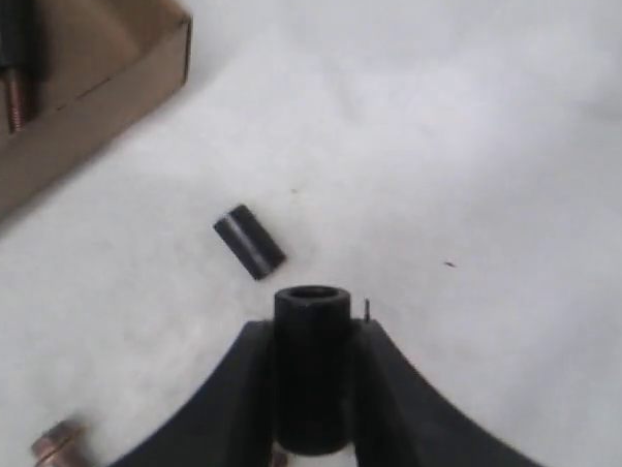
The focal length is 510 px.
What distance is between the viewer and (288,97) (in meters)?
0.245

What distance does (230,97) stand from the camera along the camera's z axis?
0.781 ft

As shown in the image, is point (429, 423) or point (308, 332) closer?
point (429, 423)

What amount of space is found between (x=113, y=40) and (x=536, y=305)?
0.788 ft

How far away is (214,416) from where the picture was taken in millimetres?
78

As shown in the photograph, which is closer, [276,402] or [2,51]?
[276,402]

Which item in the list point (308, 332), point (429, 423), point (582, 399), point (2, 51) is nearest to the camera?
point (429, 423)

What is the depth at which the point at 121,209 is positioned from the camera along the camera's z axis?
220mm

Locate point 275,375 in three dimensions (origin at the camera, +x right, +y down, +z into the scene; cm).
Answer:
(-0.8, 3.0, 10.9)

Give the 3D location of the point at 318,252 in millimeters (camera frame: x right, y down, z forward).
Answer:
(4, 9, 240)

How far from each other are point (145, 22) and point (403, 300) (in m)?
0.170

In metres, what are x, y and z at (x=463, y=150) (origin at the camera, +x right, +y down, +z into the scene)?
(0.079, -0.043, 0.265)

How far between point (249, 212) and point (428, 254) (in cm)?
9.3

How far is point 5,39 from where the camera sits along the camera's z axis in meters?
0.201

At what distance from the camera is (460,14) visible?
273mm

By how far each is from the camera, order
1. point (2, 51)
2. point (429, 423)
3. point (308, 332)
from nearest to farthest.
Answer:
point (429, 423)
point (308, 332)
point (2, 51)

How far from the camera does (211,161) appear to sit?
23.2 cm

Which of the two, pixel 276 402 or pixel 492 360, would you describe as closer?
pixel 276 402

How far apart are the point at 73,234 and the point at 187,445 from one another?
0.550ft

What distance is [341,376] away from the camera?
0.109m

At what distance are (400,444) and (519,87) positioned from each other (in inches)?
9.97

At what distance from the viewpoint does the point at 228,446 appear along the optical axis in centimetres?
7.0

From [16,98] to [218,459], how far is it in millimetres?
192
